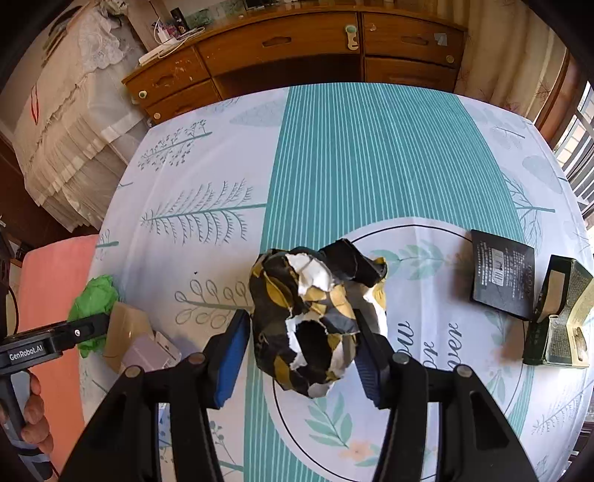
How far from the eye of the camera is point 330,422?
0.113 m

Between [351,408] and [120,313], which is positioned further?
[120,313]

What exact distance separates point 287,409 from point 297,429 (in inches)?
0.64

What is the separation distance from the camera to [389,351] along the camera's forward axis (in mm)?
81

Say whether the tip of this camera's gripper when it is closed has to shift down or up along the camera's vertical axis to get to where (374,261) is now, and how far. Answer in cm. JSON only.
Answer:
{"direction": "up", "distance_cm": 3.3}

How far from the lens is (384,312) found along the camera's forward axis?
0.369 ft

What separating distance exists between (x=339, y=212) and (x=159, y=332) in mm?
172

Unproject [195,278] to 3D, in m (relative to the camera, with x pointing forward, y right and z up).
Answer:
(0.164, -0.079, -0.018)

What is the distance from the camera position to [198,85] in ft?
1.866

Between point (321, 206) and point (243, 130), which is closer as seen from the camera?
point (321, 206)

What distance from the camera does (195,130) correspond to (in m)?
0.240

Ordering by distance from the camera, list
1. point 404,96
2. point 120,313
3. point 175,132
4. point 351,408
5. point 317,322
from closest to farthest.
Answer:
point 317,322
point 351,408
point 120,313
point 404,96
point 175,132

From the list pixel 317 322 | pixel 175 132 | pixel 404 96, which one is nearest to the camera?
pixel 317 322

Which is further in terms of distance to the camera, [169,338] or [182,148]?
[182,148]

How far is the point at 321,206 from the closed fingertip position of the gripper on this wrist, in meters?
0.084

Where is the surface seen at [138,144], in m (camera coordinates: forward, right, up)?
(0.735, -0.709, 0.498)

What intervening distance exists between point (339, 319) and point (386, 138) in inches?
6.83

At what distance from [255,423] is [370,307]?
0.109m

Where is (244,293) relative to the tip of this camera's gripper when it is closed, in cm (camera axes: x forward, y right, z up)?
(2.4, -3.8, 1.0)

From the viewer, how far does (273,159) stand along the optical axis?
0.192 metres

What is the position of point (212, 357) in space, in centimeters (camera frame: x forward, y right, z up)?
(7.8, -3.3, -4.0)

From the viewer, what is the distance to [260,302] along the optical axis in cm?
10.8

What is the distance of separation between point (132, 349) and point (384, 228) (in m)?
0.199

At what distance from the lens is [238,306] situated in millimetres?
151

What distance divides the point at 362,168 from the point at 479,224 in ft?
0.356

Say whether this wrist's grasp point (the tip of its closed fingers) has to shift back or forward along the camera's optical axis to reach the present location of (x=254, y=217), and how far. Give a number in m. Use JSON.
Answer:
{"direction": "forward", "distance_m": 0.044}

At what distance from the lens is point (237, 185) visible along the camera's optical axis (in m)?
0.188
